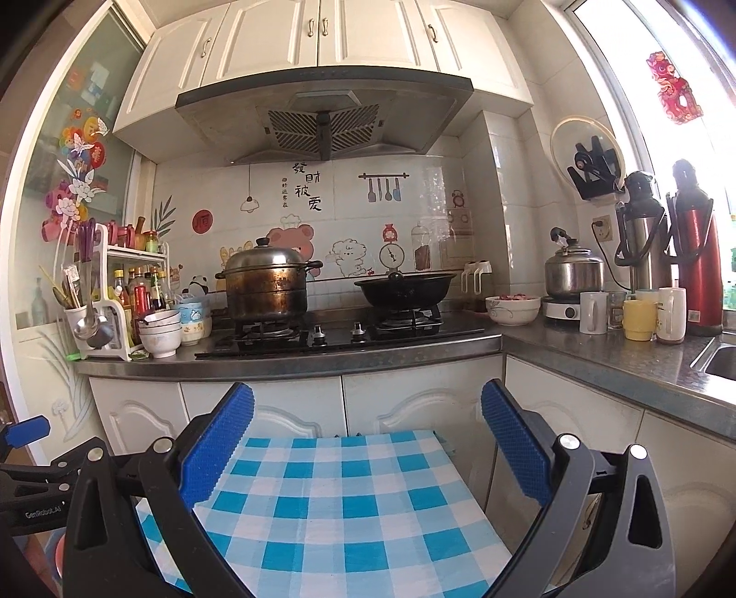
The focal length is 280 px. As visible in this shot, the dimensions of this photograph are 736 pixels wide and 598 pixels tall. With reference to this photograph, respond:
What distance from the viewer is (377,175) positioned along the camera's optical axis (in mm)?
1109

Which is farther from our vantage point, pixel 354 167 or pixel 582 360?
pixel 354 167

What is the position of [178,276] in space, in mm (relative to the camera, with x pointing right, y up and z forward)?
(-835, 125, 1030)

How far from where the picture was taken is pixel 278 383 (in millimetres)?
599

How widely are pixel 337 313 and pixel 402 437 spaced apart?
615 millimetres

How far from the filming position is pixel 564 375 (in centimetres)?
44.2

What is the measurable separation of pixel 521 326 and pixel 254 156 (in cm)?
117.8

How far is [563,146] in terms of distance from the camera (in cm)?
74.0

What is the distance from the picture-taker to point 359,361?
23.36 inches

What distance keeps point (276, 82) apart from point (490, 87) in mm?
734

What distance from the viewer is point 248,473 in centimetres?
45.3

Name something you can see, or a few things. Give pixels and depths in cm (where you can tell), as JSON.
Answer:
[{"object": "gas hob", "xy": [322, 334]}, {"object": "bright window", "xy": [681, 55]}, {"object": "steel range hood", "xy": [322, 115], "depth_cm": 72.5}]

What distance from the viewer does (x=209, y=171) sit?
101.0 centimetres

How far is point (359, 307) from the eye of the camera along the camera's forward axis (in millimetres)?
1140

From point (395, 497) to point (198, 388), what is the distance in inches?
19.87

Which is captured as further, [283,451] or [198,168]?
[198,168]

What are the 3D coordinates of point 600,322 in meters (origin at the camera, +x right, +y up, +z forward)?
(0.536, -0.041, 0.499)

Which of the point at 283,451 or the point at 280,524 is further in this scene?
the point at 283,451
